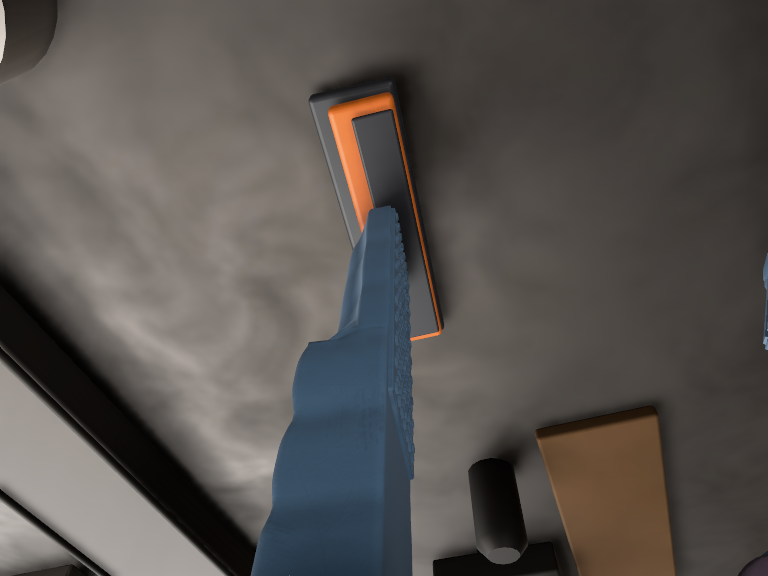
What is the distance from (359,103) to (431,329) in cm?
9.7

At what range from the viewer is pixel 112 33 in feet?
0.579

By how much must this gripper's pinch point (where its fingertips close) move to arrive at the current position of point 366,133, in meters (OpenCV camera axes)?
(-0.013, -0.035, -0.025)

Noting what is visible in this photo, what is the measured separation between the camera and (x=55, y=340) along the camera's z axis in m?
0.256

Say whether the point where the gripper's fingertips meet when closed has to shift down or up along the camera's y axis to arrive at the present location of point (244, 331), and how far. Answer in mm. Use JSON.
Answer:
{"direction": "down", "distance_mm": 36}

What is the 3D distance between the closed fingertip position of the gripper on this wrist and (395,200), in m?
0.019

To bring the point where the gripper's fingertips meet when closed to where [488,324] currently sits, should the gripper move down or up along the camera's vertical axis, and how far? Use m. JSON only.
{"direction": "down", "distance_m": 0.032}

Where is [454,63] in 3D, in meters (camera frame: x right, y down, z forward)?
(0.023, -0.074, 0.179)

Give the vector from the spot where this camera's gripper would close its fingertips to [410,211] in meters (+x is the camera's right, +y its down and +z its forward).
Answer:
(0.002, -0.012, -0.008)

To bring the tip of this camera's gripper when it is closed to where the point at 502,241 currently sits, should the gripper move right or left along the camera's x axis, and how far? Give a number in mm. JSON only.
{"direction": "right", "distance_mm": 40}

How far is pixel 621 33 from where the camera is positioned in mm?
173

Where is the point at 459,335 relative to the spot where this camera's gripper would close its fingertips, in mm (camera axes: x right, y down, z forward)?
(27, 37, 45)

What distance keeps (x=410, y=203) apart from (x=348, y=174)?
0.96 inches

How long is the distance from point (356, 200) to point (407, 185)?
19 mm

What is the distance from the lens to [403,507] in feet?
0.398

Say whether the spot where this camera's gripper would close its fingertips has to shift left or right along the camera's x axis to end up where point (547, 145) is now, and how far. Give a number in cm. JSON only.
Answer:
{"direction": "right", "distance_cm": 5.1}

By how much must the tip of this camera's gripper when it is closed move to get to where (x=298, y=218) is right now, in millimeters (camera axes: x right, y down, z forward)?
(-41, -12, 12)

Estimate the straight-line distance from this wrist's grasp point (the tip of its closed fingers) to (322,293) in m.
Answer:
0.051

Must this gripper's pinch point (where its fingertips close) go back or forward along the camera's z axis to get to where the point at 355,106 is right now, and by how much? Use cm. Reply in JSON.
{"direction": "back", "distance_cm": 2.8}

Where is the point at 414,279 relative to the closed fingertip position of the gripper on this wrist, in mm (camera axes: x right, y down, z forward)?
(4, 12, 9)
